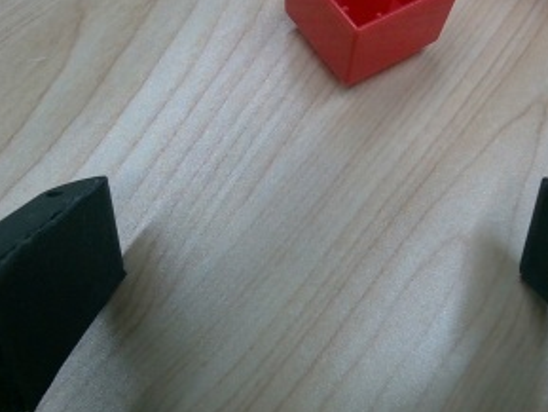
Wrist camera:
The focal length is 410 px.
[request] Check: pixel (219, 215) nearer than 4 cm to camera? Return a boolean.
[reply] false
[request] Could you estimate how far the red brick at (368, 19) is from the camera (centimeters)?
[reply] The camera is 9.9 cm from the red brick at (368, 19).
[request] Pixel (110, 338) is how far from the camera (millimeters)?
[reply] Estimated at 91 mm.
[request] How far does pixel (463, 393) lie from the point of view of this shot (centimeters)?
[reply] It's 8.4 cm away.
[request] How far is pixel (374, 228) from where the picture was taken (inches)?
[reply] That's 3.9 in.
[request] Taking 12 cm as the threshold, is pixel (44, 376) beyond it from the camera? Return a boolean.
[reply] false
